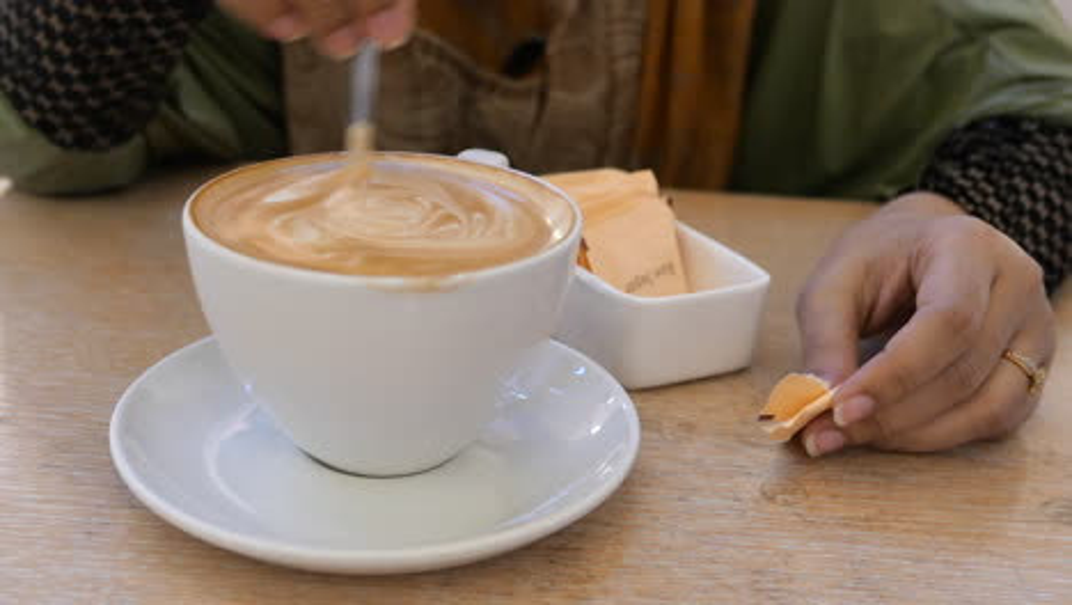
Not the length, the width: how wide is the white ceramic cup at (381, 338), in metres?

About 0.093 m.

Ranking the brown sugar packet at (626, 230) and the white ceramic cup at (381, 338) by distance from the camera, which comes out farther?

The more distant is the brown sugar packet.

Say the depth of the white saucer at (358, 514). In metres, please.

Around 0.475 m.

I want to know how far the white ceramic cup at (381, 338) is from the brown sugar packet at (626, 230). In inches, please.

6.9 in or so.

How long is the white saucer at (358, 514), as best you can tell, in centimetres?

Probably 15.0 cm.

